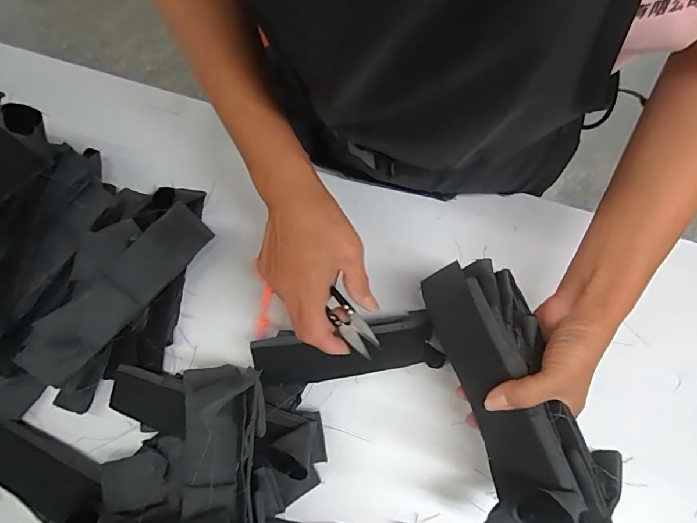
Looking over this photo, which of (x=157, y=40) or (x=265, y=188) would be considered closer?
(x=265, y=188)

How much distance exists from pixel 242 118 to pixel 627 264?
289 mm

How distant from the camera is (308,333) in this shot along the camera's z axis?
316 millimetres

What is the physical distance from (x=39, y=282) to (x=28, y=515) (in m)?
0.22

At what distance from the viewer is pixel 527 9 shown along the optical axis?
193mm

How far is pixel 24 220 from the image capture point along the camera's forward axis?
0.42 metres

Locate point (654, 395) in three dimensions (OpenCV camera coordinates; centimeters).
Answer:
(30.0, 13.2, 40.5)

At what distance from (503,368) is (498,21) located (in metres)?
0.22

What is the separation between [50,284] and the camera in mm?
438

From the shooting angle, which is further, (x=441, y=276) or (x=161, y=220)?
(x=161, y=220)

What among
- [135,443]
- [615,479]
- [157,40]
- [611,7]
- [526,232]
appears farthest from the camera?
[157,40]

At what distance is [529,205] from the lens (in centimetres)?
46.8

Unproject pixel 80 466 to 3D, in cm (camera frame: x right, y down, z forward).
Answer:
(-24.2, 18.8, 38.8)

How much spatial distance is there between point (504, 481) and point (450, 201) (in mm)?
283

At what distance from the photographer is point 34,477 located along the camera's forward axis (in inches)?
15.72

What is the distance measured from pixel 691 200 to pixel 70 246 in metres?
0.53

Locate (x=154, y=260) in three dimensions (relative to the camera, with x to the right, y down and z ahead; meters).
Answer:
(-0.183, 0.002, 0.424)

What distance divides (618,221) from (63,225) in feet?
1.61

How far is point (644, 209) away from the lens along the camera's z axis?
29.7cm

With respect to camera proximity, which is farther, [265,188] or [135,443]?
[135,443]

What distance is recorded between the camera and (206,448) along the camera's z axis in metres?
0.36

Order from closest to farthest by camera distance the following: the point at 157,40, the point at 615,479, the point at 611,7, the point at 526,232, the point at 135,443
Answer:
the point at 611,7 → the point at 615,479 → the point at 135,443 → the point at 526,232 → the point at 157,40

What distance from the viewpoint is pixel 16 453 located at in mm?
409
